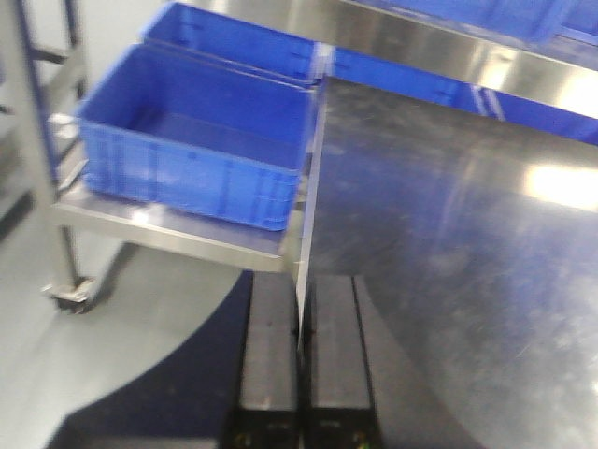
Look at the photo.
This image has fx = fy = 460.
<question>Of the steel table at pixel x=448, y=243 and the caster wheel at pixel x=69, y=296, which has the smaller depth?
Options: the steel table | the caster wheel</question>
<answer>the steel table</answer>
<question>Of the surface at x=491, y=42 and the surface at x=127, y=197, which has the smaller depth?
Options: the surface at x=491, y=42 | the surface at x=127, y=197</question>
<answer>the surface at x=491, y=42</answer>
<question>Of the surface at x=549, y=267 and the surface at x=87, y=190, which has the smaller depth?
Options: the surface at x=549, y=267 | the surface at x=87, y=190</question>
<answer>the surface at x=549, y=267</answer>
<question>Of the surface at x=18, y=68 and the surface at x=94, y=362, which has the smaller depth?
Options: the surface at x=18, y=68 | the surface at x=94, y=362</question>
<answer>the surface at x=18, y=68</answer>
